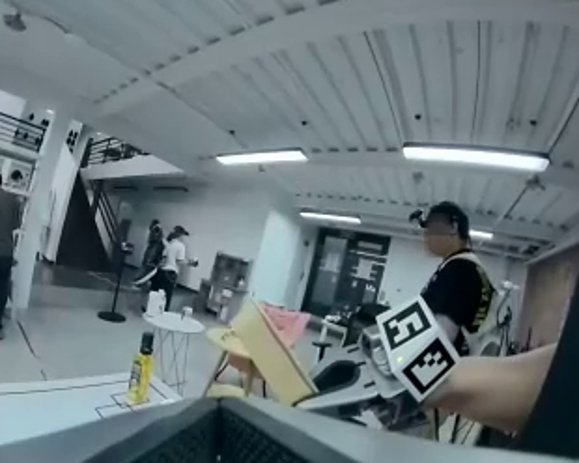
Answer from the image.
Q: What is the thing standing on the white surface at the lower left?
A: A bottle of yellow liquid.
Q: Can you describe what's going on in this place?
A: This is a large indoor workspace with a white ribbed ceiling, long strip lights and a staircase off to one side. A few people are standing around, including one in a dark top with something strapped to their head. Tables, a chair and various pieces of equipment fill the room, and a device with black-and-white square markers is in the foreground.
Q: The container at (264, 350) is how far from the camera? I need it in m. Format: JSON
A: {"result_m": 0.34}
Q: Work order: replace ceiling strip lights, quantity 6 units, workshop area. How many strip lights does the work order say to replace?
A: The work order says to replace 6 units.
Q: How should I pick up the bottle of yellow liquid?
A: Upright, with a gentle, steady grip.
